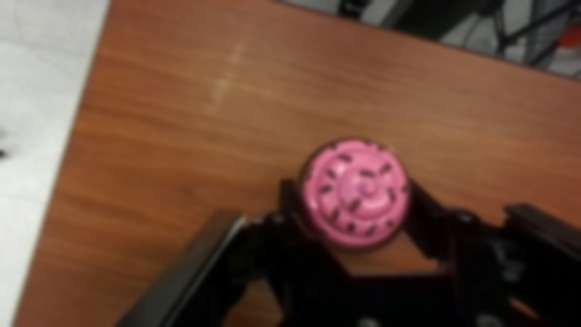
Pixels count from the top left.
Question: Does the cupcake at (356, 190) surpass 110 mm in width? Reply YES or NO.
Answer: NO.

